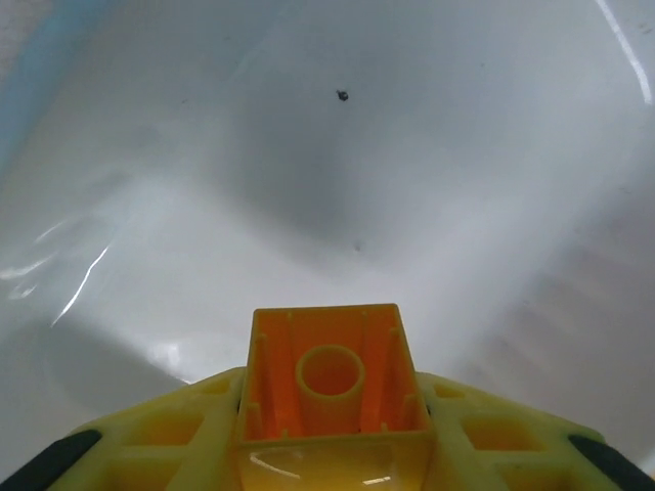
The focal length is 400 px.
Answer this for the image: the spot at pixel (x=226, y=409) closer to the camera than the spot at pixel (x=46, y=392)? (Y/N) Answer: Y
Answer this for the image: the spot at pixel (x=20, y=444) closer to the camera than the spot at pixel (x=262, y=60)? (Y/N) Answer: N
Looking at this photo, would you say the spot at pixel (x=185, y=143) is nearer to the camera than the spot at pixel (x=381, y=323)? (Y/N) Answer: N
I want to know how far the spot at pixel (x=509, y=137) is from the camera. Report lengths in centimeters. Answer: 13.6cm
What's the spatial distance between the spot at pixel (x=509, y=137) and the spot at pixel (x=226, y=409), in centimeters? Answer: 12.3cm
What's the as-the-crow-flies distance from the spot at pixel (x=20, y=444) to the spot at pixel (x=185, y=143), in centimeters? Answer: 12.2cm
